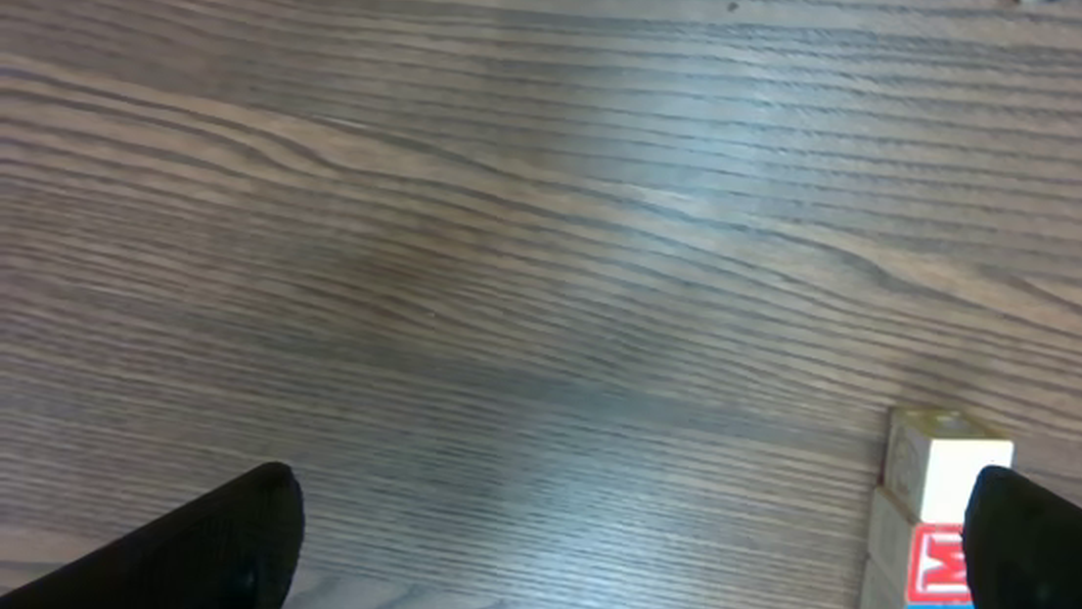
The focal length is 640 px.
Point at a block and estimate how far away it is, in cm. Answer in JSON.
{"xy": [942, 445], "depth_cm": 21.1}
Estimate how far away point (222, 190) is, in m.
0.211
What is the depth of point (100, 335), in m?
0.216
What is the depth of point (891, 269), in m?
0.232
